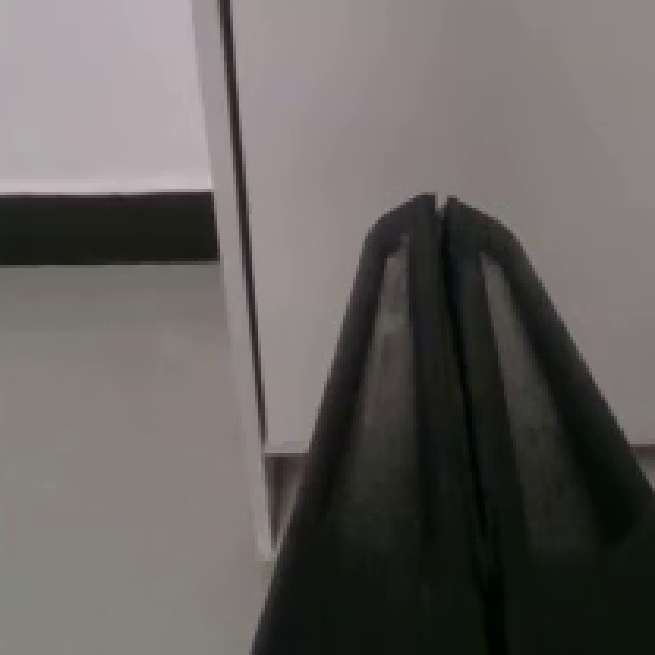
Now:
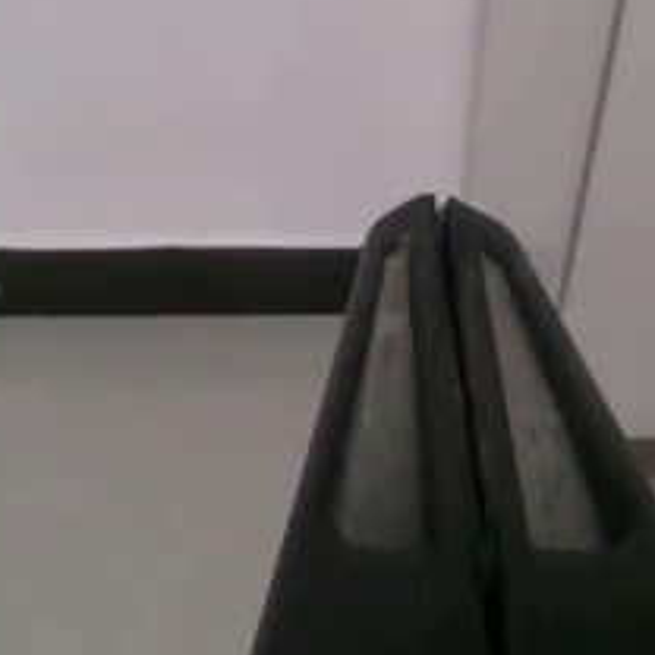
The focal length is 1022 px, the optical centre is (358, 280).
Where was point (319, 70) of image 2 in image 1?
[48, 0]
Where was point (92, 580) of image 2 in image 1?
out of view
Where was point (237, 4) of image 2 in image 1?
out of view
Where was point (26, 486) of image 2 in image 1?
out of view
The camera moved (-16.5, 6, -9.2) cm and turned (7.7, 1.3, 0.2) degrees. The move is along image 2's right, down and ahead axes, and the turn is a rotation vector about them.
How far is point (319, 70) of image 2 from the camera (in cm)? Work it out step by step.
Match in image 1: (48, 0)
Lens distortion: small
Without the rotation = (48, 0) rotated by (-7.7, -1.3, -0.2) degrees = (31, 143)
Shift in x = 31 - 319 = -288 px
Pixels from centre = 31 - 358 = -327 px
Depth = (focal length * move right - pixels from centre * move ahead) / shift = (1022 * (-16.5) - (-327) * (-9.2)) / (-288) = (-16863 - 3008.4) / (-288) = -19871.4 / (-288) = 69.0 cm
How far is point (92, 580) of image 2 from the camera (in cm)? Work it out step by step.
Match in image 1: out of view, so can't triangulate
Depth: about 64.1 cm
